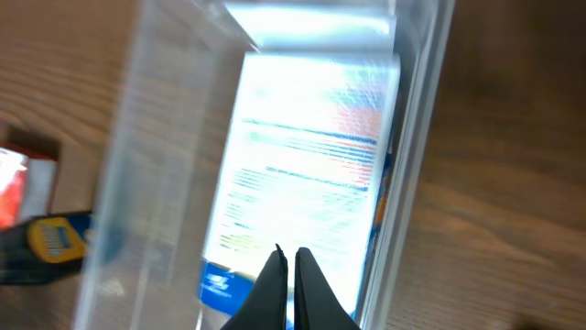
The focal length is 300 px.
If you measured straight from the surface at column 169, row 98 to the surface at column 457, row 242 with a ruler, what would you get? ~9.4 inches
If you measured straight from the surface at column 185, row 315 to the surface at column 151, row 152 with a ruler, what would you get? ~5.4 inches
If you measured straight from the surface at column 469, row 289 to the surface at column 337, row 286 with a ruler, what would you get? ~3.2 inches
